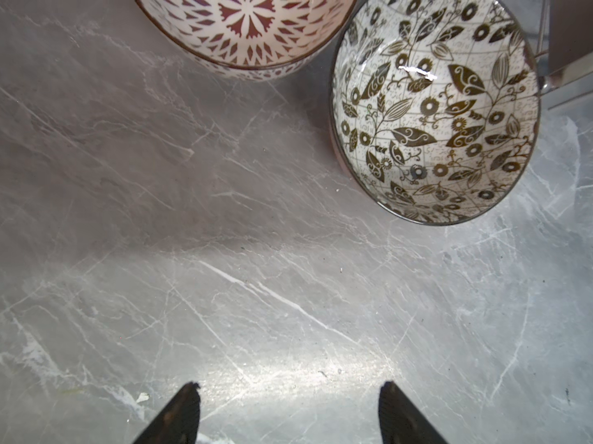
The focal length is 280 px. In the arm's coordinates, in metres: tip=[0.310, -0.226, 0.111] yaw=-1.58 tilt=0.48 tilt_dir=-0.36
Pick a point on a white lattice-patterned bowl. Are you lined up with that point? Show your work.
White lattice-patterned bowl: at (247, 30)
Where the gripper would land: (267, 317)
Error right in the picture ≈ -0.013 m
Error up in the picture ≈ 0.169 m
Picture right, in the arm's axes = (cos(yaw), sin(yaw)) = (cos(-1.58), sin(-1.58)) = (-0.009, -1.000)
Picture up, in the arm's axes = (-sin(yaw), cos(yaw)) = (1.000, -0.009)
Move = error right · picture right + error up · picture up = -0.013 · (-0.009, -1.000) + 0.169 · (1.000, -0.009) = (0.169, 0.011) m
Goal = tip + move = (0.310, -0.226) + (0.169, 0.011) = (0.479, -0.215) m
Distance to move = √(0.169² + 0.011²) = 0.169 m
Lined up (within 0.02 m)? 0.169 ≥ 0.02, so no
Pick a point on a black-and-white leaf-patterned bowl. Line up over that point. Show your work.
Black-and-white leaf-patterned bowl: at (434, 115)
Where the gripper would land: (267, 317)
Error right in the picture ≈ 0.112 m
Error up in the picture ≈ 0.128 m
Picture right, in the arm's axes = (cos(yaw), sin(yaw)) = (cos(-1.58), sin(-1.58)) = (-0.009, -1.000)
Picture up, in the arm's axes = (-sin(yaw), cos(yaw)) = (1.000, -0.009)
Move = error right · picture right + error up · picture up = 0.112 · (-0.009, -1.000) + 0.128 · (1.000, -0.009) = (0.127, -0.113) m
Goal = tip + move = (0.310, -0.226) + (0.127, -0.113) = (0.437, -0.339) m
Distance to move = √(0.127² + (-0.113)²) = 0.170 m
Lined up before moving (within 0.02 m)? 0.170 ≥ 0.02, so no
